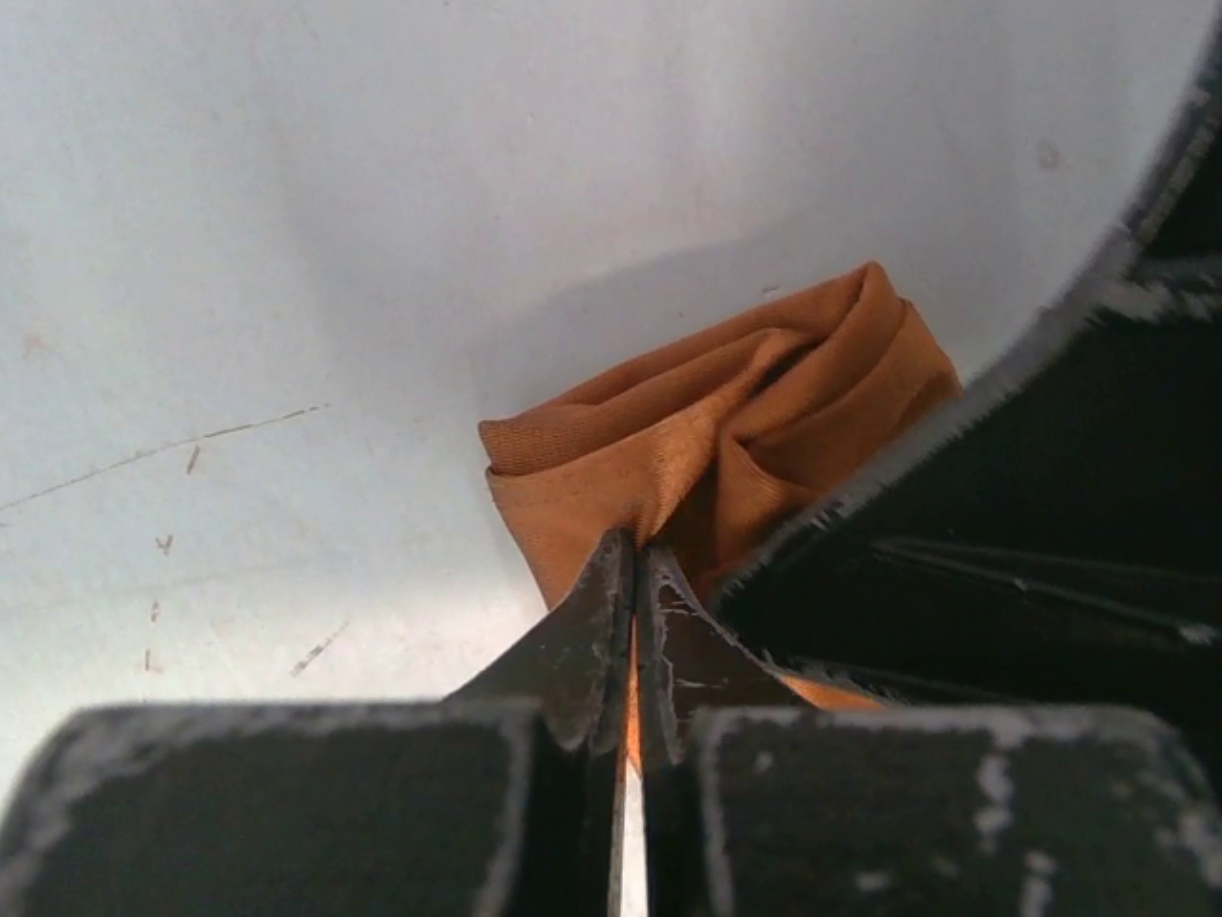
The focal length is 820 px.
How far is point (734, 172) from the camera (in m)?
0.16
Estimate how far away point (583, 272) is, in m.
0.16
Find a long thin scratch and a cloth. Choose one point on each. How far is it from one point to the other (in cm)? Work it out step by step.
Long thin scratch: pixel (314, 409), depth ≈ 16.5 cm
Cloth: pixel (695, 444), depth ≈ 15.1 cm
Difference across the image ≈ 7.6 cm
Depth difference = 16.5 - 15.1 = 1.4 cm
Straight-line distance = √(difference across the image² + depth difference²) = √(7.6² + 1.4²) = 7.7 cm
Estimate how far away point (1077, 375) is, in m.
0.10
